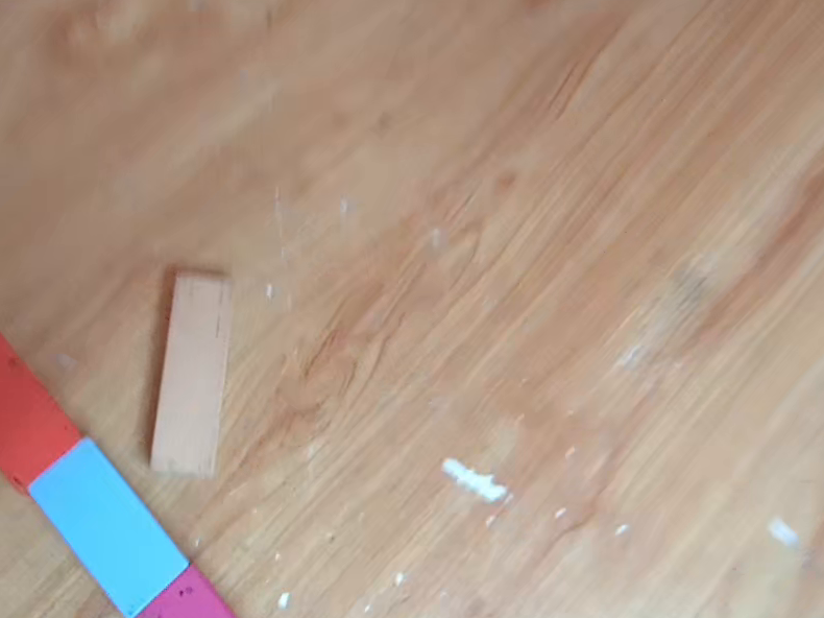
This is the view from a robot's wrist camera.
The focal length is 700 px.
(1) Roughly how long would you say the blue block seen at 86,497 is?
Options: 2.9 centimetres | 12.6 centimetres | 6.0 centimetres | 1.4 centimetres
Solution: 6.0 centimetres
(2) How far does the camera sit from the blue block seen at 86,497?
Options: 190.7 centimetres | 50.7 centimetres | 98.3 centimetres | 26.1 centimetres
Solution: 26.1 centimetres
